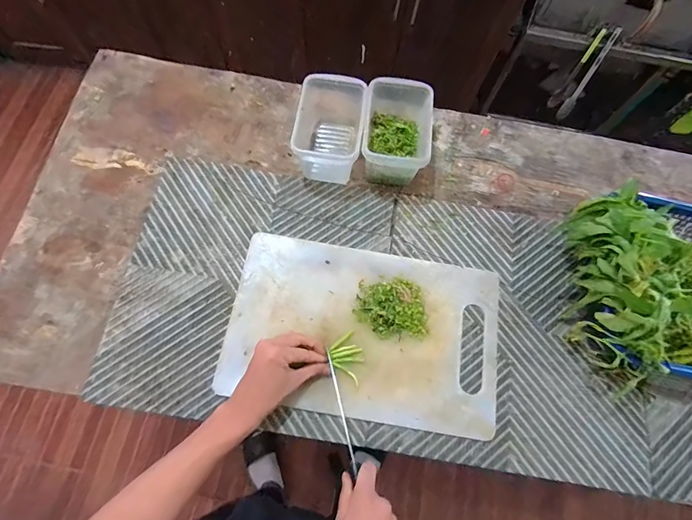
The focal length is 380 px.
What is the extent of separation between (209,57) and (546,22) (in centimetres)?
117.1

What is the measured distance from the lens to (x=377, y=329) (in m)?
0.570

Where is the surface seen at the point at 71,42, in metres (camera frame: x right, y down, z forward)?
(-1.139, -0.902, 1.583)

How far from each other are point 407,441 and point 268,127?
56.7cm

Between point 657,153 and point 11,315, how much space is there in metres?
1.131

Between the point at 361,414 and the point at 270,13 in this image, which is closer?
the point at 361,414

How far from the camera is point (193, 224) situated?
616 millimetres

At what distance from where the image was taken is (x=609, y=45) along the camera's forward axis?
1.110 m

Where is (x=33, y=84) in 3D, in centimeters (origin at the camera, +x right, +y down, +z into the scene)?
(-135.3, -75.9, 165.6)

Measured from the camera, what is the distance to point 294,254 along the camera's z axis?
0.606 metres

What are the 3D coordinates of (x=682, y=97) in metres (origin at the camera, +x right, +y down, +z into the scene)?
(1.093, -0.526, 1.239)

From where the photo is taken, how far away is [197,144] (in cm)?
67.6

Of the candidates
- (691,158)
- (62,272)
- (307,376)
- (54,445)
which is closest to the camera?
(307,376)

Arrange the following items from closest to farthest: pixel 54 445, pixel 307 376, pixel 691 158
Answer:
pixel 307 376 < pixel 691 158 < pixel 54 445

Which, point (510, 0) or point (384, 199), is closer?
point (384, 199)

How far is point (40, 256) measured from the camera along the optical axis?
584 mm

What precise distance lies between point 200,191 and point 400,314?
38.6cm

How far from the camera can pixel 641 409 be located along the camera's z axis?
0.556 m

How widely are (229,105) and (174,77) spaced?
12.1 cm

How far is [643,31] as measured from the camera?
43.03 inches

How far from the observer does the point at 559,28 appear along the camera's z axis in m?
1.141

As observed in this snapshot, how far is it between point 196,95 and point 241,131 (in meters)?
0.113

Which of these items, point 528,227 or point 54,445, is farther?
point 54,445
